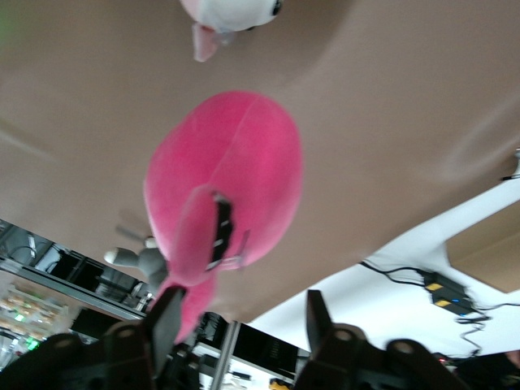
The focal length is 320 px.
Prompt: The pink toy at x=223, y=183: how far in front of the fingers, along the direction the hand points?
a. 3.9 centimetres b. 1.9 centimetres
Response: a

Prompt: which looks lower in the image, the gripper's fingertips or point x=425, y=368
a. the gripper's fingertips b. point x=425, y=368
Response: b

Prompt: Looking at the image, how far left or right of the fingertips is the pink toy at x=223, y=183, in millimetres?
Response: Left 14 millimetres

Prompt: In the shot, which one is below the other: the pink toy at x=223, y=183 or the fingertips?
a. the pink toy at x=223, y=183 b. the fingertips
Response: b

